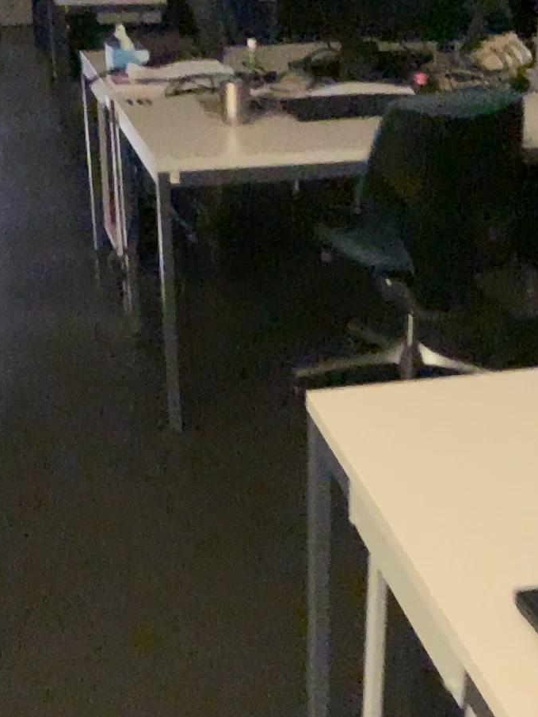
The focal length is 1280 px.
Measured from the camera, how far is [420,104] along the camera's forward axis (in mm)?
3226

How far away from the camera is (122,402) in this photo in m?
3.58

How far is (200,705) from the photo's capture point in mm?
2299

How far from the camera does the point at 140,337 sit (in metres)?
3.96

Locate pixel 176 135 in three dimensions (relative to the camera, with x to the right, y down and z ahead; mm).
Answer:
(-244, -590, 3425)

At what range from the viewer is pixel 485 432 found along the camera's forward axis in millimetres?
1649

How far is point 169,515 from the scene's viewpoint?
297 centimetres

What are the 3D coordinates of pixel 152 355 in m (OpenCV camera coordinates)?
(-0.35, -0.01, 3.82)

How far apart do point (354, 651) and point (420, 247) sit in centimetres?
117

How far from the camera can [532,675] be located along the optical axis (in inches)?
46.1

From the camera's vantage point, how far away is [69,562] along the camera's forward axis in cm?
278

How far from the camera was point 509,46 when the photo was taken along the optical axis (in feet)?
13.3

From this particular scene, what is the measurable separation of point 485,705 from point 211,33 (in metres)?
4.01

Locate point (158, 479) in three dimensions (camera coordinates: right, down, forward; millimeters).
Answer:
(-271, 298, 3136)
